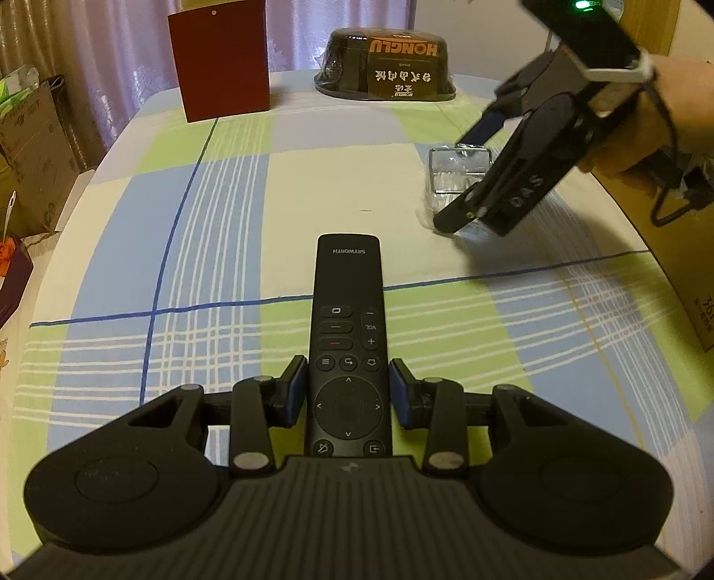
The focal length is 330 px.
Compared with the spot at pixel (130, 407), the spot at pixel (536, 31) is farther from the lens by 37.0 centimetres.
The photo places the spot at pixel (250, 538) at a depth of 4.0 centimetres.
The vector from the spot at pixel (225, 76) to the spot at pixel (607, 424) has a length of 46.6 centimetres.
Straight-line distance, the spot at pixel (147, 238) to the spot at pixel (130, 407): 13.3 centimetres.
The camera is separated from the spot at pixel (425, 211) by 24.9 centimetres.
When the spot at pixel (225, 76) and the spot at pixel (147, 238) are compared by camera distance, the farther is the spot at pixel (225, 76).
